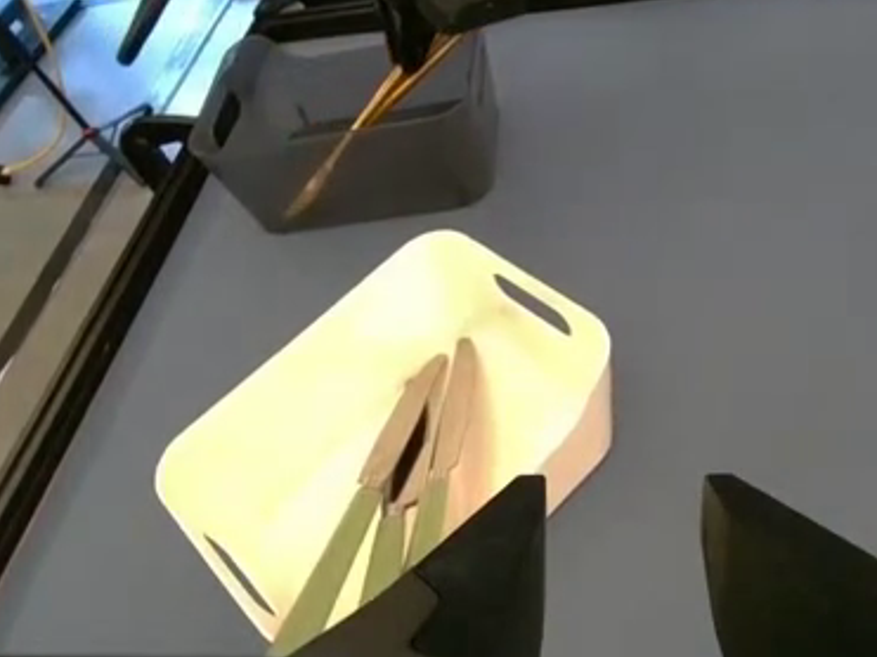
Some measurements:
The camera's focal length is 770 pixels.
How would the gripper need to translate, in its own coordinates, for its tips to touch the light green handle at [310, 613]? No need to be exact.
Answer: To touch the light green handle at [310, 613], the robot must shift its gripper 105 millimeters left, 136 millimeters down and 153 millimeters forward.
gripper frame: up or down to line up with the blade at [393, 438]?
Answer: To aim directly at the blade at [393, 438], the end effector must shift, in its own frame, down.
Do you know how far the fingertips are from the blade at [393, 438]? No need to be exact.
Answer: The blade at [393, 438] is located 298 millimeters from the end effector's fingertips.
